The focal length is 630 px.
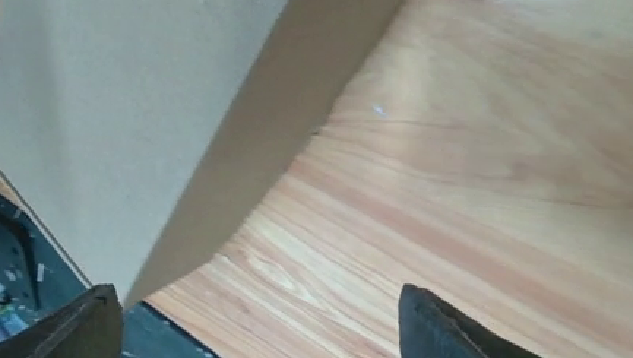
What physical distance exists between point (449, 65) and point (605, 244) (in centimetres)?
6.1

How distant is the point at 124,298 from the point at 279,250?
0.062m

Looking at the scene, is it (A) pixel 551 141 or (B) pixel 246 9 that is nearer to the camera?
(B) pixel 246 9

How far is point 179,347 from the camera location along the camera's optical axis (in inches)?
12.88

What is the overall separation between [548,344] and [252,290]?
0.411 feet

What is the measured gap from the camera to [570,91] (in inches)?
6.09

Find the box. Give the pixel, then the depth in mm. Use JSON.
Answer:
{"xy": [143, 69], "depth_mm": 167}

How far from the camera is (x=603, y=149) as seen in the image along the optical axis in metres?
0.155

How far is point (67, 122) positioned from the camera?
0.203 m

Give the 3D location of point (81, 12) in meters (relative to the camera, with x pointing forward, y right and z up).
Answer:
(0.175, -0.066, 0.047)

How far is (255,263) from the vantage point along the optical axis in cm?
25.8

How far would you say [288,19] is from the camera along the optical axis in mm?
135

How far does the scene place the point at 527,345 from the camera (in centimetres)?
19.1

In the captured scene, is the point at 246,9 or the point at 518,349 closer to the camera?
the point at 518,349

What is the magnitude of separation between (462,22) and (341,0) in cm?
3.7

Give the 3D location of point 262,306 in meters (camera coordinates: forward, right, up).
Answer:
(0.267, -0.024, -0.055)

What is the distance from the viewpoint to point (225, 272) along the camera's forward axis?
27.3cm

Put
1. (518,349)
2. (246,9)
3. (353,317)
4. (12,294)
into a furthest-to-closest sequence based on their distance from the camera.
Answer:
(12,294) > (353,317) > (246,9) > (518,349)
